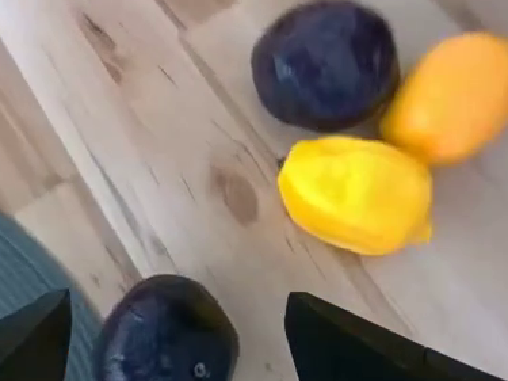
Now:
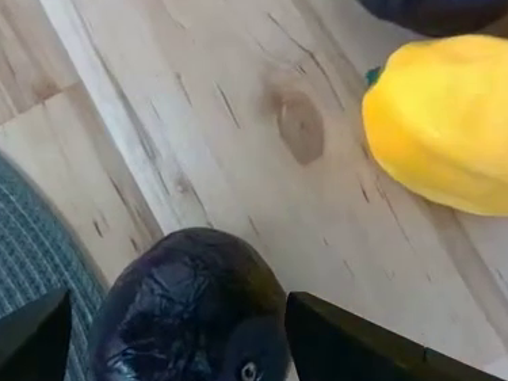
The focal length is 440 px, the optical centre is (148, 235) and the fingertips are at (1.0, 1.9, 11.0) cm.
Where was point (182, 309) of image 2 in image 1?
[150, 326]
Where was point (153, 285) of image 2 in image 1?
[132, 314]
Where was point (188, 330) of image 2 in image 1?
[155, 338]
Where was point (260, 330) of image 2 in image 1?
[206, 340]
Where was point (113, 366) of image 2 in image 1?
[107, 369]
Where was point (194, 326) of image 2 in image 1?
[159, 336]
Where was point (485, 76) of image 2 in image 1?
[346, 164]
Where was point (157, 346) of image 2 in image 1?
[136, 354]
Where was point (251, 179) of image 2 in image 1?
[206, 238]
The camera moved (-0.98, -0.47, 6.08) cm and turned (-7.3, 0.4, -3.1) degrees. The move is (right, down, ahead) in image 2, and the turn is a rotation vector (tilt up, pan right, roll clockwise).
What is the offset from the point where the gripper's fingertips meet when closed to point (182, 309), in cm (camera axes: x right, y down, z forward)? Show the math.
Same point in image 1: (150, 326)
Lens distortion: small
With the camera's turn undone = (150, 326) rotated by (7.3, -0.4, 3.1) degrees = (144, 269)
Parallax in y = 269 − 309 = -40 px
Pixels from centre = 269 − 235 = 34 px
Depth = (focal length × move down − pixels from centre × move ahead) ÷ parallax = (440 × (-0.47) − 34 × 6.08) ÷ (-40) = (-206.8 − 206.72) ÷ (-40) = -413.52 ÷ (-40) = 10.3 cm
Right of the camera = (x − centre x) × depth ÷ focal length = (182 − 148) × 10.3 ÷ 440 = 0.8 cm
Down from the camera = (y − centre y) × depth ÷ focal length = (309 − 235) × 10.3 ÷ 440 = 1.7 cm
From the fingertips = (right, down, depth) − fingertips = (0.8, 1.7, 10.3) − (1.0, 1.9, 11.0) = (-0.2, -0.2, -0.7) cm
Between the fingers? yes
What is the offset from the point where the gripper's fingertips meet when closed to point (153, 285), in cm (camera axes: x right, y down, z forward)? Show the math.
Same point in image 1: (132, 314)
Lens distortion: small
With the camera's turn undone = (132, 314) rotated by (7.3, -0.4, 3.1) degrees = (126, 256)
Parallax in y = 256 − 285 = -29 px
Pixels from centre = 256 − 235 = 21 px
Depth = (focal length × move down − pixels from centre × move ahead) ÷ parallax = (440 × (-0.47) − 21 × 6.08) ÷ (-29) = (-206.8 − 127.68) ÷ (-29) = -334.48 ÷ (-29) = 11.5 cm
Right of the camera = (x − centre x) × depth ÷ focal length = (153 − 148) × 11.5 ÷ 440 = 0.1 cm
Down from the camera = (y − centre y) × depth ÷ focal length = (285 − 235) × 11.5 ÷ 440 = 1.3 cm
From the fingertips = (right, down, depth) − fingertips = (0.1, 1.3, 11.5) − (1.0, 1.9, 11.0) = (-0.9, -0.6, 0.5) cm
Between the fingers? maybe
